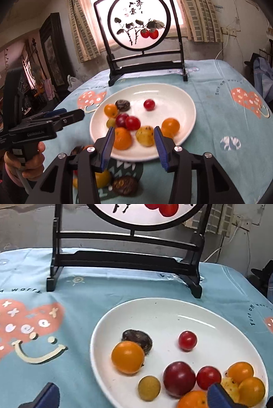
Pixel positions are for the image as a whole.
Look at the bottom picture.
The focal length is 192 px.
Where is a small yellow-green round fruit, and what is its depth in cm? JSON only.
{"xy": [149, 388], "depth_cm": 19.9}
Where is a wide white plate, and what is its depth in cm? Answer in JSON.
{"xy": [154, 317], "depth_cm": 32.8}
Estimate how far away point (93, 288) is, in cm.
38.1
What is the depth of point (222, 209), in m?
0.78
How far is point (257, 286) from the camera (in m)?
1.13
